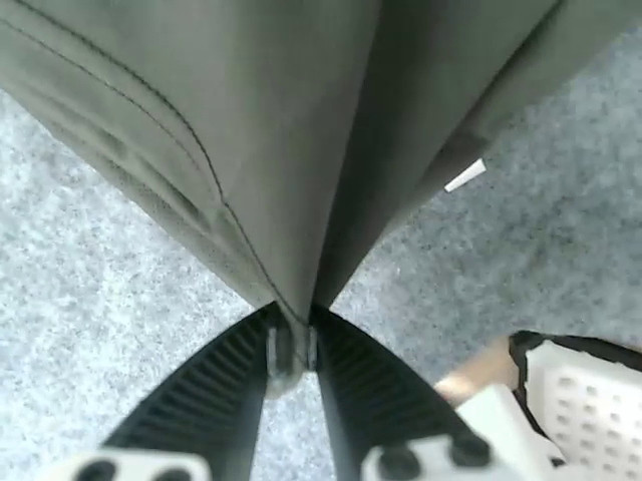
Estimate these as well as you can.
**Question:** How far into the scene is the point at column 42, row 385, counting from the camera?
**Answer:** 180 mm

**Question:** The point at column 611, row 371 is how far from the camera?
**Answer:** 167 mm

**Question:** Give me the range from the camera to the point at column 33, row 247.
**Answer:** 156 mm

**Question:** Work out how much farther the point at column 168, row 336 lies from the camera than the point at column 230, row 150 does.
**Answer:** 39 mm

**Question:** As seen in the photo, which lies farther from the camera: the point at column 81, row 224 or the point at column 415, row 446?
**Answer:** The point at column 81, row 224

